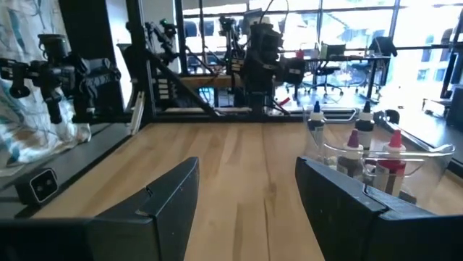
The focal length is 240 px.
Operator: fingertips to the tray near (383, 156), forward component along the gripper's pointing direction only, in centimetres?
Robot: approx. 19 cm
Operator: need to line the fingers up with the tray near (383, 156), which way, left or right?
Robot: right
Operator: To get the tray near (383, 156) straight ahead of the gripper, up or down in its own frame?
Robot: down
